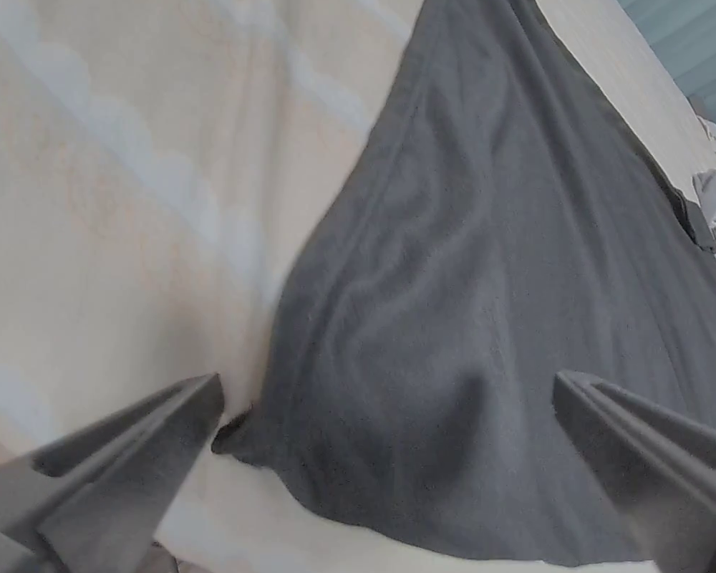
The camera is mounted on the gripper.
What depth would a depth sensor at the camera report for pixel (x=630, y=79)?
approximately 44 cm
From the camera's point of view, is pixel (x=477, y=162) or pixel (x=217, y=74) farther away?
pixel (x=477, y=162)
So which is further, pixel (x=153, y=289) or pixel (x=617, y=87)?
pixel (x=617, y=87)
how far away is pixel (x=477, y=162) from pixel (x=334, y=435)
approximately 13 cm
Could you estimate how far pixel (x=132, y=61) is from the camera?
approximately 10 cm
